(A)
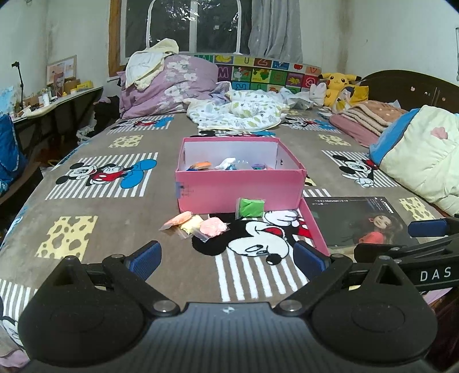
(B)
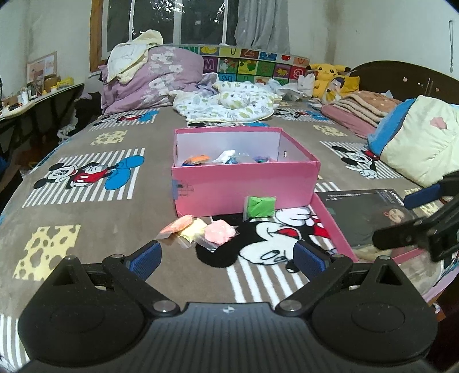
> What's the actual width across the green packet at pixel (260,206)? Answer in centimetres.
4.0 centimetres
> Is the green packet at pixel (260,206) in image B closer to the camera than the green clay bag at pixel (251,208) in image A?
Yes
